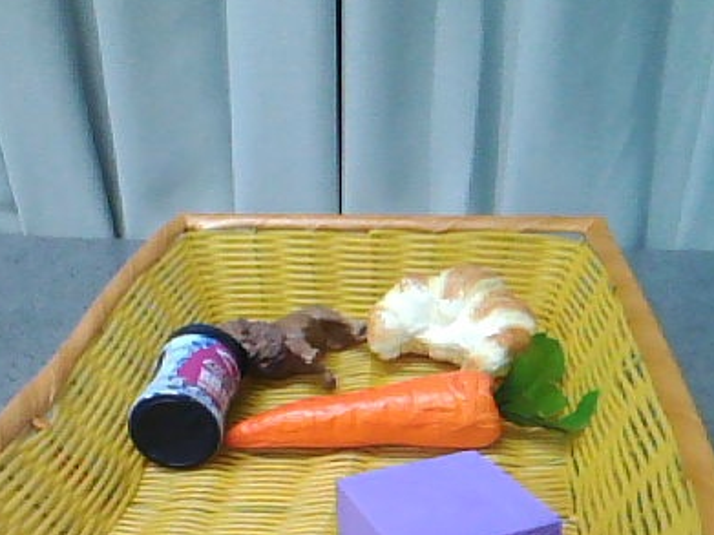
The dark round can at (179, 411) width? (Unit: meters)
0.039m.
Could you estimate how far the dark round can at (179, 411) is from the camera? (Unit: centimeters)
43.9cm.
